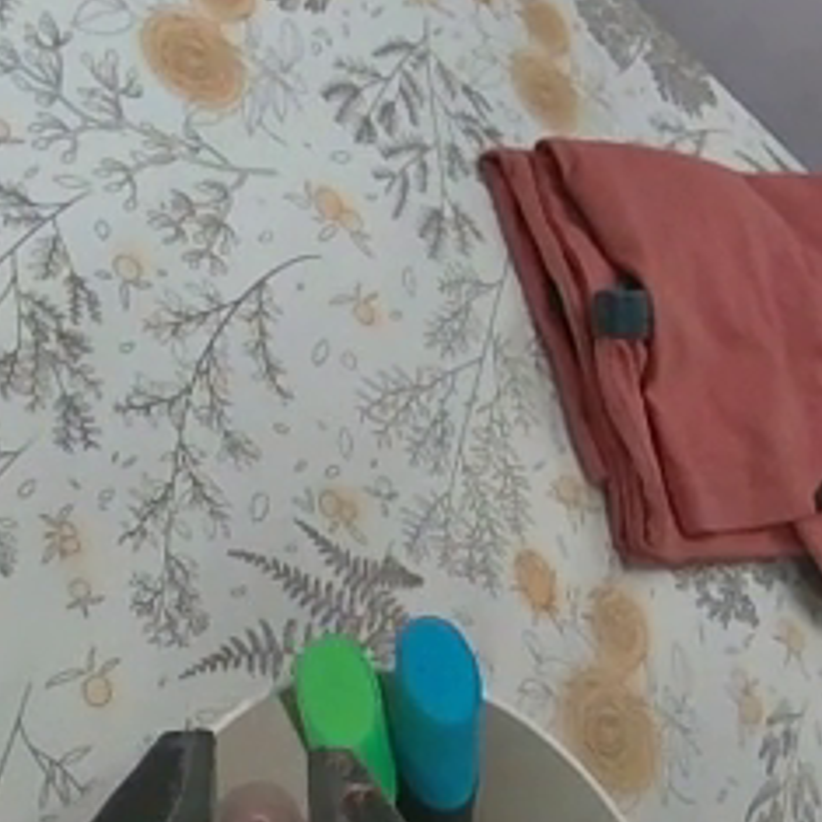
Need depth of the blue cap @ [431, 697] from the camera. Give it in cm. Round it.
26 cm
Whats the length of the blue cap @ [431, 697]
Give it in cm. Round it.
4 cm
